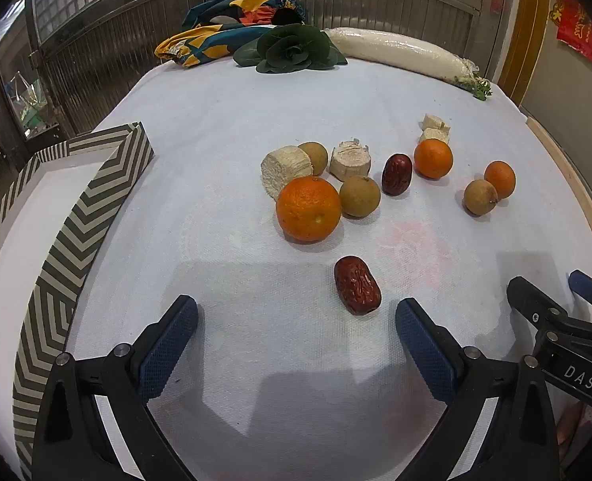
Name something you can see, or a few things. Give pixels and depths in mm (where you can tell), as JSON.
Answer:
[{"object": "white tablecloth", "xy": [228, 143], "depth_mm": 188}, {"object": "striped box", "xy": [81, 223]}]

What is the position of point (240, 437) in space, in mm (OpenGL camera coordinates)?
(-24, -87, -79)

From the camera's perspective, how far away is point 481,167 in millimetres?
184

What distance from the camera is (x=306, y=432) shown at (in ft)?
0.268

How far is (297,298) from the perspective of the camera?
0.118m

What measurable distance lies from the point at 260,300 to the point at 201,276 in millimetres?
35

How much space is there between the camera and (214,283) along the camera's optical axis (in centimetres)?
12.1

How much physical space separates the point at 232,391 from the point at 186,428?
0.032 meters

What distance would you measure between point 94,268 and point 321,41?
1.256 feet

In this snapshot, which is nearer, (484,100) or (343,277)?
(343,277)

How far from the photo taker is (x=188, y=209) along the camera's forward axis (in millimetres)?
149

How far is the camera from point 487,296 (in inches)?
4.51

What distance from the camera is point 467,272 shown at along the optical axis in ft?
0.407

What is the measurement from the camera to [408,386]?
9.2cm

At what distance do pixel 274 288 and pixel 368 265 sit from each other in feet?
0.170

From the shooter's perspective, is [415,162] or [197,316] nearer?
[197,316]

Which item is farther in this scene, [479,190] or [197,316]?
[479,190]

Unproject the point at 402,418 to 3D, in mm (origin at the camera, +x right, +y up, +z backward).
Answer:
(49, -82, -83)
